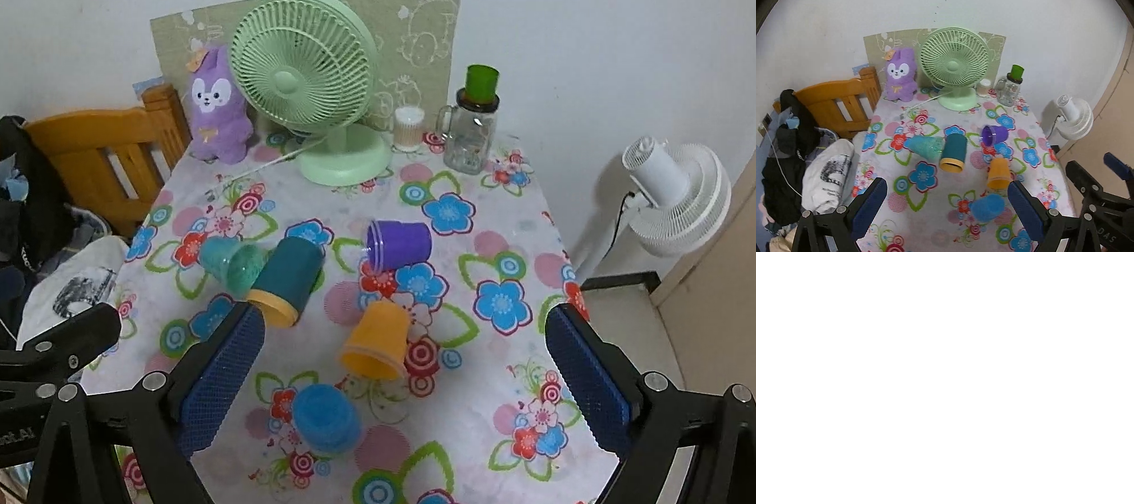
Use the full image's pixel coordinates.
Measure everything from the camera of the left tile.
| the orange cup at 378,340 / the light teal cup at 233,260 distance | 7.9 inches |
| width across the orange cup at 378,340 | 2.4 inches |
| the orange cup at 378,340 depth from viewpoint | 13.1 inches |
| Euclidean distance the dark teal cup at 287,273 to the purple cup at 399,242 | 5.6 inches |
